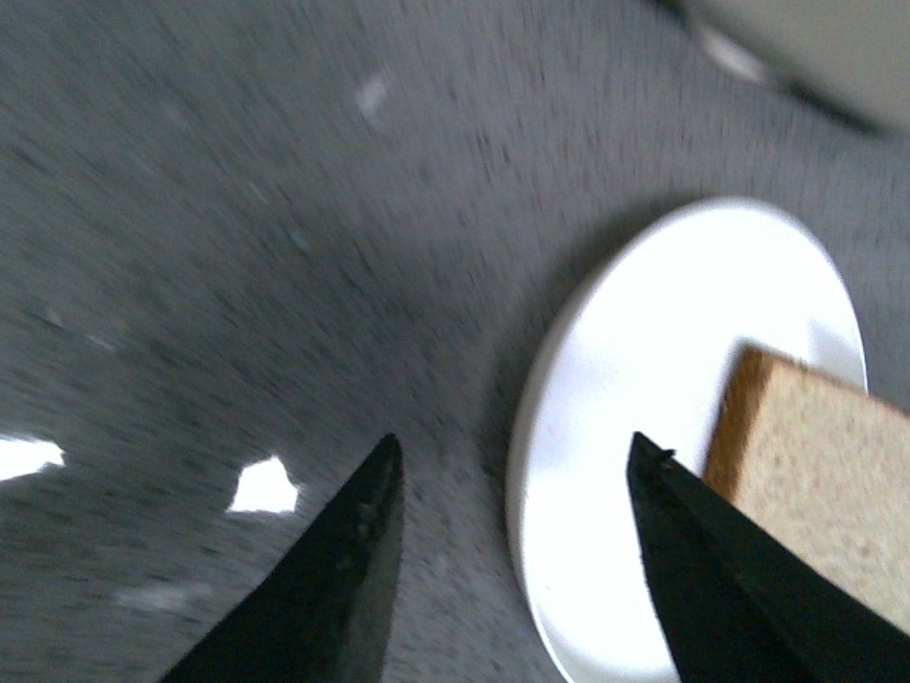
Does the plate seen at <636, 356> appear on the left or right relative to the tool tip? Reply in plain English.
The side of the gripper that the plate seen at <636, 356> is on is the right.
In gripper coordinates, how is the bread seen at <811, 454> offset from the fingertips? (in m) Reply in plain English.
The end effector reaches the bread seen at <811, 454> with its fingertips after moving 0.123 m right, 0.072 m down and 0.083 m forward.
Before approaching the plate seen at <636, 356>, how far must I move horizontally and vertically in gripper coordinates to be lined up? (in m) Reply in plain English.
The sideways and vertical offset from the gripper's axis to the plate seen at <636, 356> is 0.051 m right and 0.030 m down.
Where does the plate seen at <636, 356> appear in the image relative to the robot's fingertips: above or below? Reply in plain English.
The plate seen at <636, 356> appears above the robot's fingertips in the image.
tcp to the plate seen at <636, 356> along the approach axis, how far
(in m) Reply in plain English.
The remaining forward travel before the fingers are even with the plate seen at <636, 356> is 0.085 m.
